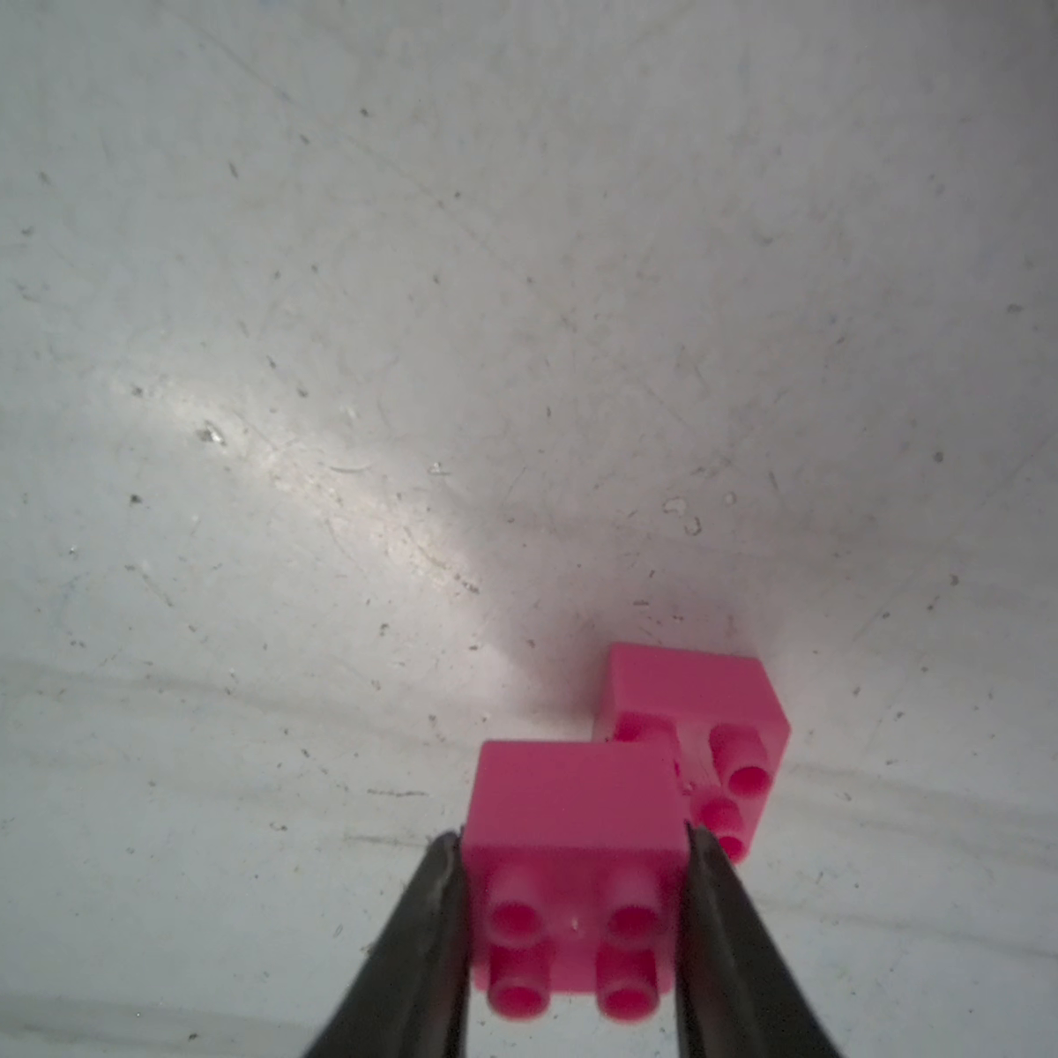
<question>What's the pink plastic cube near x=577, y=817's width, in inches?</question>
<answer>around 1.2 inches</answer>
<question>How far from the camera would you say the pink plastic cube near x=577, y=817 is, in inches?</question>
<answer>around 3.3 inches</answer>
